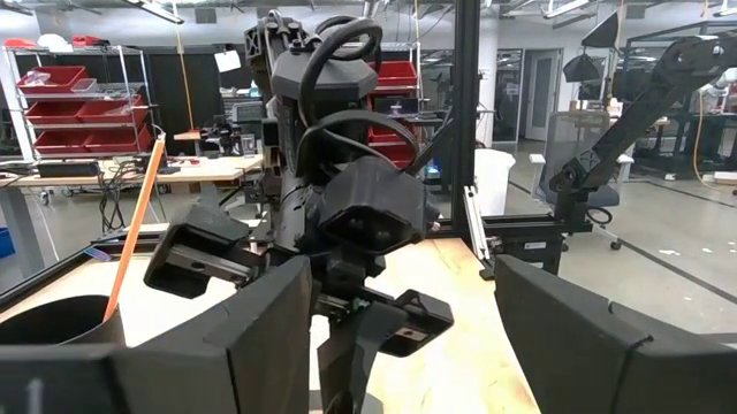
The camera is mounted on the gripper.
claw tip to the orange straw distance - 24.2cm
